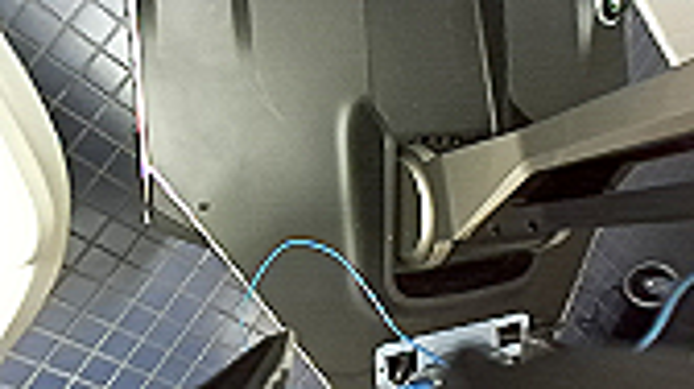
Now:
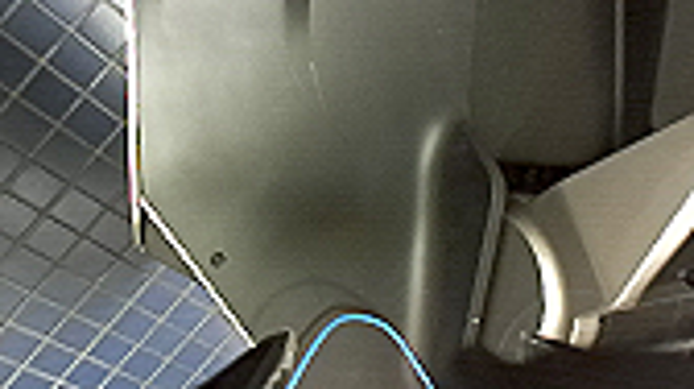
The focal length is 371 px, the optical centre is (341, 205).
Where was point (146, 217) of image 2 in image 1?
[153, 180]
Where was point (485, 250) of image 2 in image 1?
[387, 183]
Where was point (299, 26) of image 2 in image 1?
[246, 47]
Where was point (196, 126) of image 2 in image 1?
[183, 116]
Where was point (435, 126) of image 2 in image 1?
[346, 106]
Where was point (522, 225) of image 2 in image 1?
[406, 162]
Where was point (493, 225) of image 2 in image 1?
[390, 164]
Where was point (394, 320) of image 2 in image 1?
[336, 248]
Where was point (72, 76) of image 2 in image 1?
[79, 112]
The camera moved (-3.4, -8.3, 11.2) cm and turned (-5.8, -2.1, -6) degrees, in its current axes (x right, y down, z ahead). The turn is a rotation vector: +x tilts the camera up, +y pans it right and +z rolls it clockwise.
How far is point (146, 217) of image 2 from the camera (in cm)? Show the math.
Same point in image 1: (153, 180)
Lens distortion: small
With the camera's turn undone = (153, 180) rotated by (5.8, 2.1, 6) degrees = (173, 124)
Parallax in y = 124 - 217 = -93 px
Pixels from centre = 124 - 205 = -81 px
Depth = (focal length * move down - pixels from centre * move ahead) / parallax = (371 * (-8.3) - (-81) * 11.2) / (-93) = (-3079.3 - (-907.2)) / (-93) = -2172.1 / (-93) = 23.4 cm
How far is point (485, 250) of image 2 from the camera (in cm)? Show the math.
Same point in image 1: (387, 183)
Lens distortion: small
With the camera's turn undone = (387, 183) rotated by (5.8, 2.1, 6) degrees = (405, 151)
Parallax in y = 151 - 250 = -99 px
Pixels from centre = 151 - 205 = -54 px
Depth = (focal length * move down - pixels from centre * move ahead) / parallax = (371 * (-8.3) - (-54) * 11.2) / (-99) = (-3079.3 - (-604.8)) / (-99) = -2474.5 / (-99) = 25.0 cm
